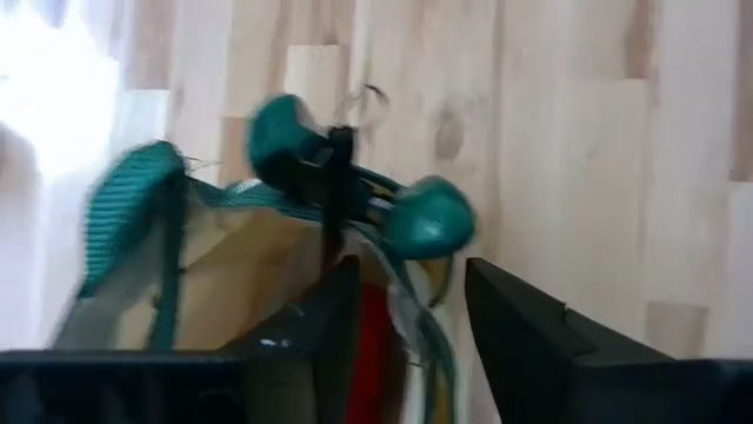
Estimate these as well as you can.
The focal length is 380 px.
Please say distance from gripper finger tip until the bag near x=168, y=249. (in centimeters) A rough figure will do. About 7 centimeters.
